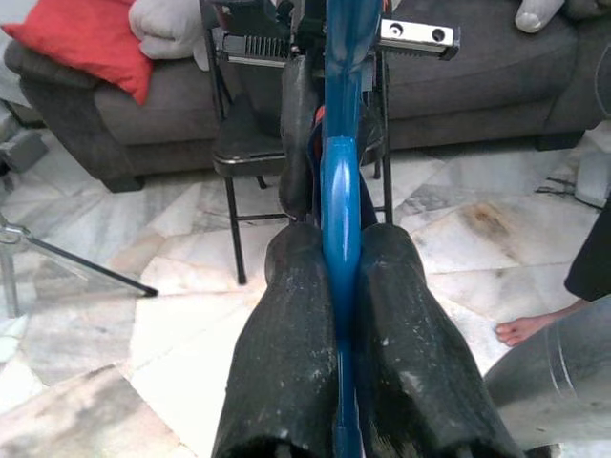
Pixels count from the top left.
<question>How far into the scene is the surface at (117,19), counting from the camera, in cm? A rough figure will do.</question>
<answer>109 centimeters</answer>
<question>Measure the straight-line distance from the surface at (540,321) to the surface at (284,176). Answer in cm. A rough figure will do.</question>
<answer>88 centimeters</answer>
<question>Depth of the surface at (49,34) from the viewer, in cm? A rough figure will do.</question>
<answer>101 centimeters</answer>
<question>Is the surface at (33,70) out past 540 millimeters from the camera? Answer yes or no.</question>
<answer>yes</answer>
